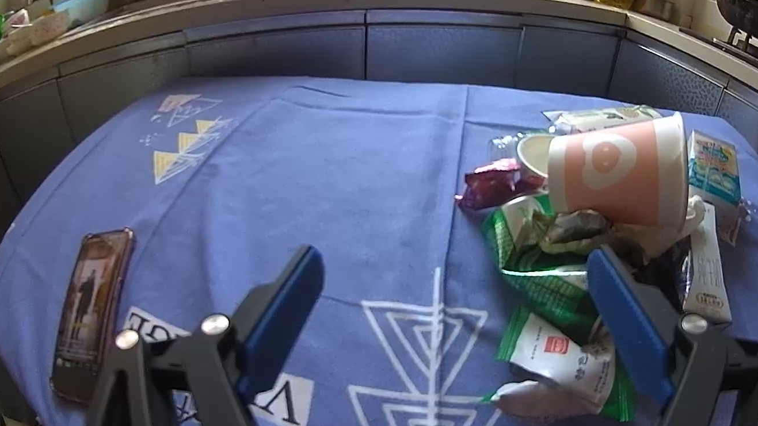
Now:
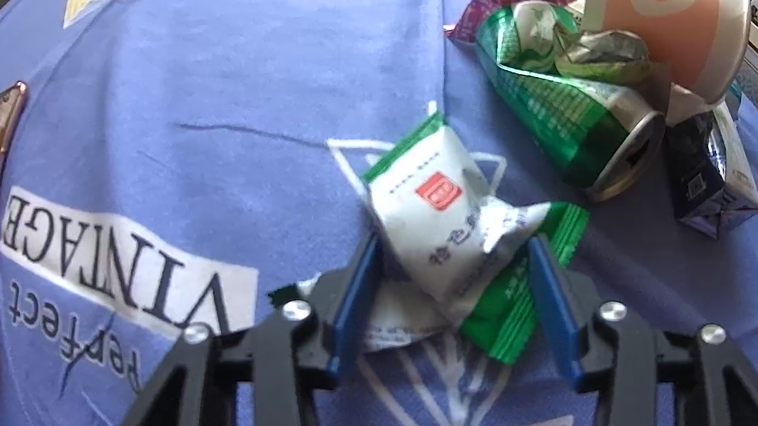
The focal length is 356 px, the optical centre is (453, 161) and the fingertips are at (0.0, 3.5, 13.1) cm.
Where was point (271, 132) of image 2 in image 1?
[323, 294]
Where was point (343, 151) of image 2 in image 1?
[371, 309]
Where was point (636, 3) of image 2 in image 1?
[588, 180]
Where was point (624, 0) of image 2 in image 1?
[578, 181]
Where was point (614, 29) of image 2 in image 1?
[578, 210]
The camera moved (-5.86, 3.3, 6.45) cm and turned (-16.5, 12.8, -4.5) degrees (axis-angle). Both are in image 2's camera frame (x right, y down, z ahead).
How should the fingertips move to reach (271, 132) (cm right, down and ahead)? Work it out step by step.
In image 1: (323, 294)
Lens distortion: too large to triangulate
Estimated depth ≈ 14.2 cm
Right of the camera ≈ -8.1 cm
Down from the camera ≈ -1.3 cm
Offset = (right, down, depth) − fingertips = (-8.1, -1.3, 14.2) − (0.0, 3.5, 13.1) = (-8.1, -4.8, 1.1) cm
Would the fingertips close on that exact spot? no
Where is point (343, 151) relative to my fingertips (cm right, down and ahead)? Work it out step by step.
In image 1: (371, 309)
Lens distortion: too large to triangulate
Estimated depth ≈ 14.9 cm
Right of the camera ≈ -4.8 cm
Down from the camera ≈ -0.4 cm
Offset = (right, down, depth) − fingertips = (-4.8, -0.4, 14.9) − (0.0, 3.5, 13.1) = (-4.8, -3.9, 1.8) cm
Would the fingertips close on that exact spot? no
